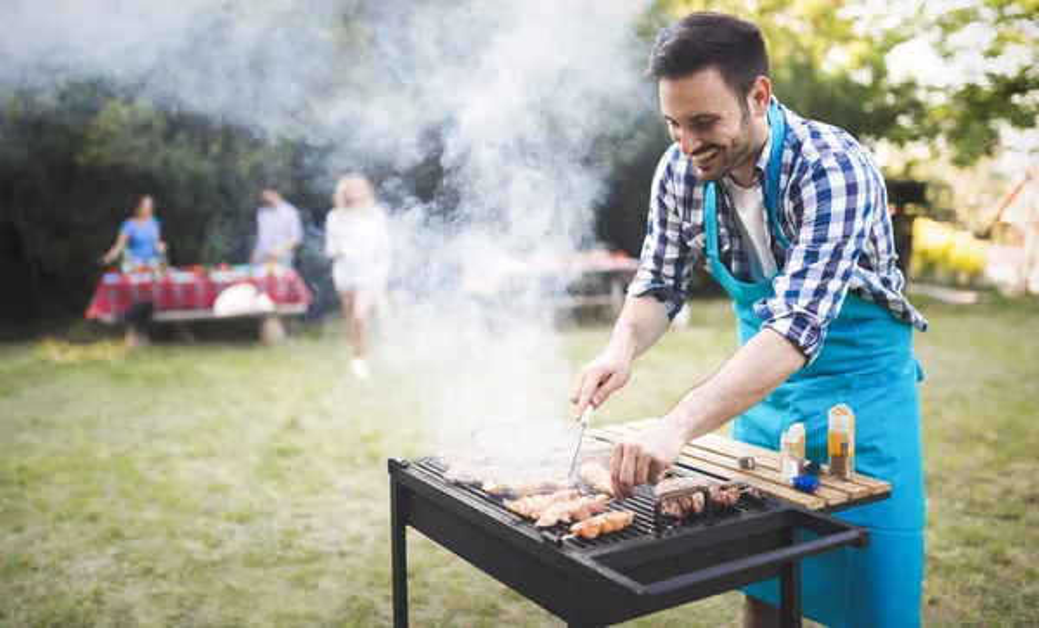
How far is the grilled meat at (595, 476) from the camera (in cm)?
246.7
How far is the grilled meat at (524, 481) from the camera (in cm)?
237.9
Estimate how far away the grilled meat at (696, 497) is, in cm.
209.8
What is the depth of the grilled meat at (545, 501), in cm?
216.8
